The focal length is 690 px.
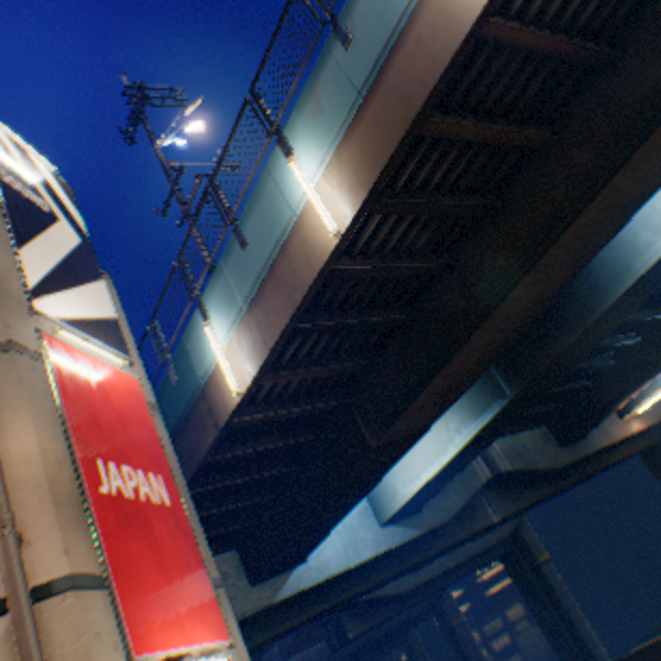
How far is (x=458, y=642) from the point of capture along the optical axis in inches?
2608

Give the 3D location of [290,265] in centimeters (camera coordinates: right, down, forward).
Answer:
(-71, -133, 1298)

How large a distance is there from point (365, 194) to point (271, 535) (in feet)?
45.9

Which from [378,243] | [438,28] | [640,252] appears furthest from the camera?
[640,252]

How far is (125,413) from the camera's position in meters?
10.9

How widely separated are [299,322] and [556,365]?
9533 mm

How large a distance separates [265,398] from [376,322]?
3540 millimetres

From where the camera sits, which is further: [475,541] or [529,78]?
[475,541]

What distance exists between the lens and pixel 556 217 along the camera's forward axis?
12.0 m

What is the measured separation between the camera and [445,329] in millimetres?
14796

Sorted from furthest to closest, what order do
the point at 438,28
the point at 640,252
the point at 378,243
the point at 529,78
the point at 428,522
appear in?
the point at 428,522 → the point at 640,252 → the point at 378,243 → the point at 529,78 → the point at 438,28

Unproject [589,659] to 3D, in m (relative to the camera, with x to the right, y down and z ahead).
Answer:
(16.62, 20.30, 46.76)

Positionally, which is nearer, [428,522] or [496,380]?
[496,380]

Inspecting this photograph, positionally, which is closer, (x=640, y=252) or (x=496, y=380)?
(x=640, y=252)

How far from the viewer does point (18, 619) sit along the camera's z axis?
7.17m

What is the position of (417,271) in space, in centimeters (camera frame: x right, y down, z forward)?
(179, -127, 1371)

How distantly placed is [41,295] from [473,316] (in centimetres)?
807

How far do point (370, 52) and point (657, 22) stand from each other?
180 inches

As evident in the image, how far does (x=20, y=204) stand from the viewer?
443 inches

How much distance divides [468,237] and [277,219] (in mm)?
3923

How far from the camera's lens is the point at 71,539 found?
8.20 metres

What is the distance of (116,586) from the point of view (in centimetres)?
844

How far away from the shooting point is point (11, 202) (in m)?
11.0
